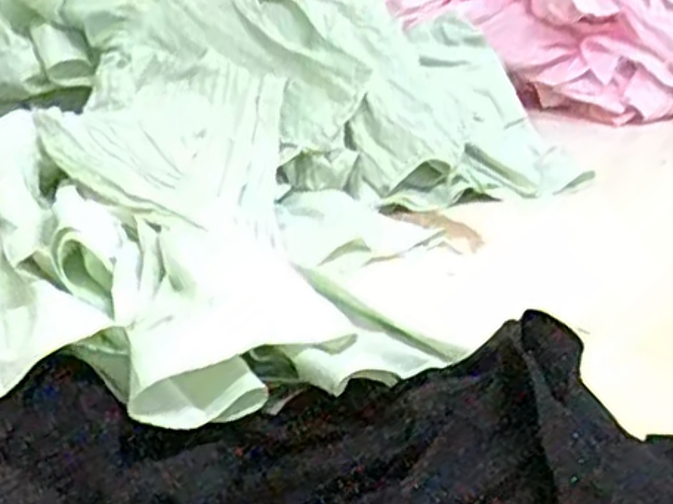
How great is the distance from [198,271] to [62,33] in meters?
0.59

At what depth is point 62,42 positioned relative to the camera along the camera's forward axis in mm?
1164

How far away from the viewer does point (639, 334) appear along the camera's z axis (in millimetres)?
801

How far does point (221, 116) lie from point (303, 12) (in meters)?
0.20

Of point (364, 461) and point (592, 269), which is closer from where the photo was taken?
point (364, 461)

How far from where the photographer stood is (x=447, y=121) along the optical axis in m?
1.15

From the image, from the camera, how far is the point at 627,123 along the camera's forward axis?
56.73 inches

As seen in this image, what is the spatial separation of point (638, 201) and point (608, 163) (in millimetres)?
78

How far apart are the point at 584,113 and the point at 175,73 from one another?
71.7 centimetres

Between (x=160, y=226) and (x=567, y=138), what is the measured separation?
0.74 meters

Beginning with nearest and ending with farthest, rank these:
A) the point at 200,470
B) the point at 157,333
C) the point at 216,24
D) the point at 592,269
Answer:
the point at 200,470 < the point at 157,333 < the point at 592,269 < the point at 216,24

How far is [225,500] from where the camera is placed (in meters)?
0.53

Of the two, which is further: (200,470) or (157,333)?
(157,333)

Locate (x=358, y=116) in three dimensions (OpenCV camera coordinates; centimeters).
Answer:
(2.6, -16.0, 106.9)

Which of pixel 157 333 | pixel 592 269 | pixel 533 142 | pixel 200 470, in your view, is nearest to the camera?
pixel 200 470

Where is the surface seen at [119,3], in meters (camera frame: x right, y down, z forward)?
(-0.270, -0.307, 1.139)

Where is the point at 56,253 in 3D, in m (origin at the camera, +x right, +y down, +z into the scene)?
(-0.200, 0.001, 0.644)

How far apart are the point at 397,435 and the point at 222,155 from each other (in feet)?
1.60

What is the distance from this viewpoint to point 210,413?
582 mm

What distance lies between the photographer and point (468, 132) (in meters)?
1.17

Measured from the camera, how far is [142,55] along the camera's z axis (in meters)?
1.09

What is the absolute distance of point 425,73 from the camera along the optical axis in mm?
1169

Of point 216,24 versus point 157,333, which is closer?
point 157,333
